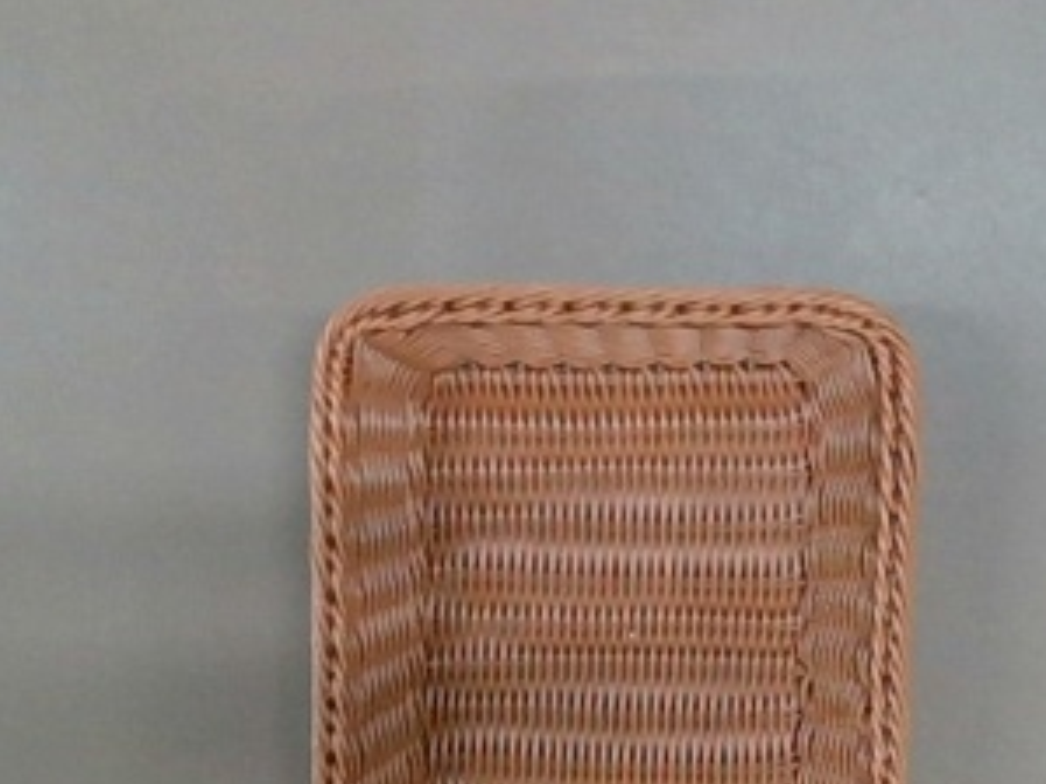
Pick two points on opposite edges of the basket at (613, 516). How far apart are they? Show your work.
Actual span ≈ 24.0 cm
Edge pixels: (316, 690), (903, 698)
Span in the image = √((903 − 316)² + (698 − 690)²) = 587 px
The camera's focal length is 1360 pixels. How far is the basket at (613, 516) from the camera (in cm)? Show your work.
Depth = focal length × actual span / span in the image = 1360 × 24.0 / 587 = 55.6 cm
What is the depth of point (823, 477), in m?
0.591
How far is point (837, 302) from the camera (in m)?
0.539
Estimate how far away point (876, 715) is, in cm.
55.5
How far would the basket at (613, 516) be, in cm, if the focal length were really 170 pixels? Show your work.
Depth = focal length × actual span / span in the image = 170 × 24.0 / 587 = 7.0 cm
